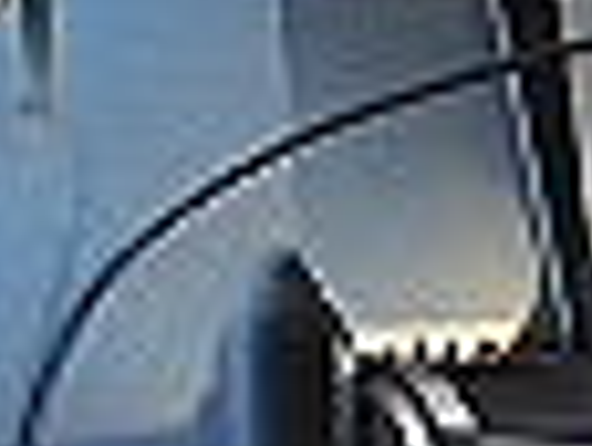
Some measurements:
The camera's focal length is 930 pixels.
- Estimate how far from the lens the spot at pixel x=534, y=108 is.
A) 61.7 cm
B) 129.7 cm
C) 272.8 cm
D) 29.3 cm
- A
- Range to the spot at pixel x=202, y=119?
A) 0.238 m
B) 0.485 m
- B
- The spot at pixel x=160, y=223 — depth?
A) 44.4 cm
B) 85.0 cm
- A
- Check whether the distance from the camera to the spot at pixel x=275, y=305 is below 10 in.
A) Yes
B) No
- B
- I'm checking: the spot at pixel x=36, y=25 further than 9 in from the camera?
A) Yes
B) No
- A
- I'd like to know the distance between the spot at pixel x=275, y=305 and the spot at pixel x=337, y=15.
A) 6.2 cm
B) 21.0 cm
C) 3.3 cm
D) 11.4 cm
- B
